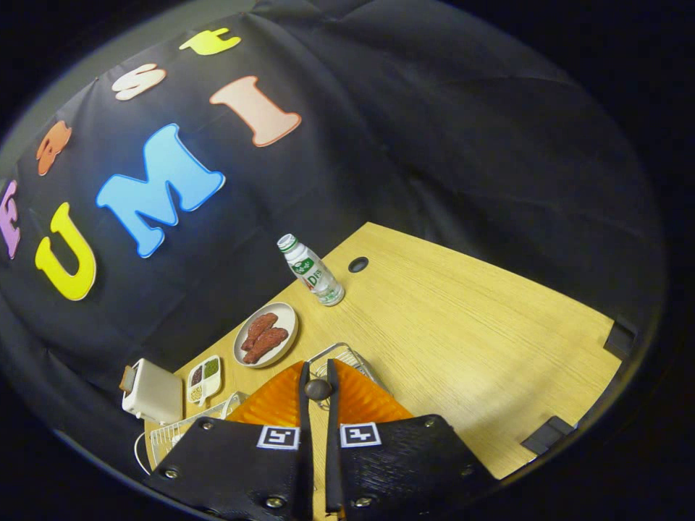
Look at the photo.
> Of the two, pixel (x=357, y=158) and pixel (x=207, y=245), which one is farther back?
Pixel (x=357, y=158).
> Of the two, pixel (x=496, y=228) and pixel (x=473, y=386), which one is farther back?
Pixel (x=496, y=228).
> Of the two, pixel (x=163, y=310) and pixel (x=181, y=397), which one is farther back?
Pixel (x=163, y=310).
> How far is pixel (x=473, y=202) from where the picture was taken in mm? No need to be exact.
About 588mm.
